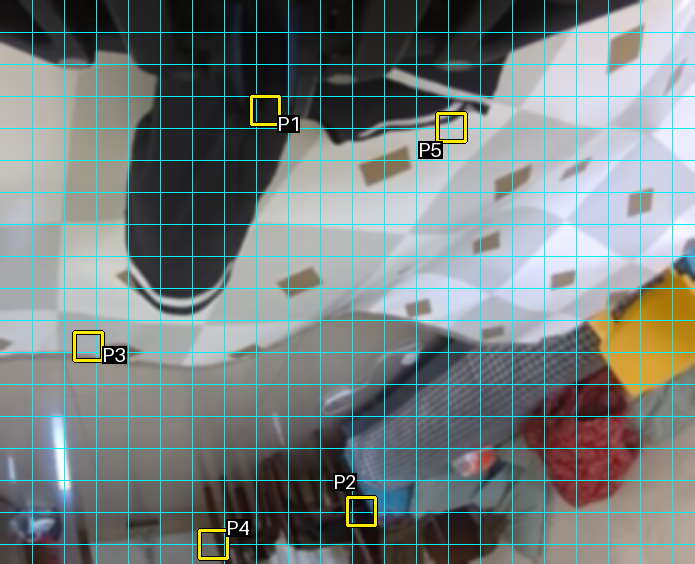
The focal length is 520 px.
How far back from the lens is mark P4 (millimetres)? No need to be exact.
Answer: 4100 millimeters
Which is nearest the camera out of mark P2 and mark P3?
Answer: Mark P3
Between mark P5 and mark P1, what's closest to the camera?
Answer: Mark P1
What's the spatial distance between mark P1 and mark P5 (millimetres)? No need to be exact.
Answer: 309 millimeters
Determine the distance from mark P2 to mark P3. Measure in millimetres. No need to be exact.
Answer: 1903 millimeters
